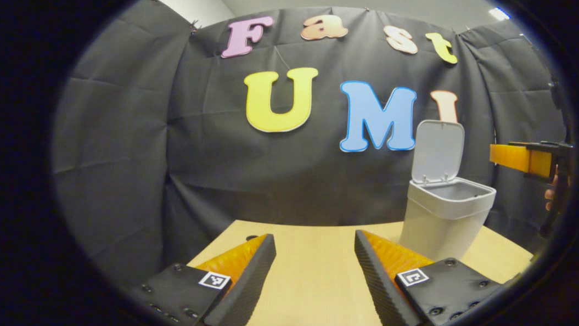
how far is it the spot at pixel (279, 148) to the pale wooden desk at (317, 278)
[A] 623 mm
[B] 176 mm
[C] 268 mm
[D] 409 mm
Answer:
A
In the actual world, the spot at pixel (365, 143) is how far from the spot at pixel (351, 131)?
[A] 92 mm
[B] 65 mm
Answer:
A
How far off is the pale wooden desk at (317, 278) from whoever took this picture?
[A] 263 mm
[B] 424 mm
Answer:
B
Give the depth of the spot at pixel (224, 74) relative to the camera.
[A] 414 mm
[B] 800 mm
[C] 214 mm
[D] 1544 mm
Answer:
B
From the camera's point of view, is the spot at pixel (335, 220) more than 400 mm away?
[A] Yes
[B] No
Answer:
A
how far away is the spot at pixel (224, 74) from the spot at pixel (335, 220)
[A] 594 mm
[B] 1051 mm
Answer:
B
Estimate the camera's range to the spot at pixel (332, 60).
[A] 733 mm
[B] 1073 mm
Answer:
A
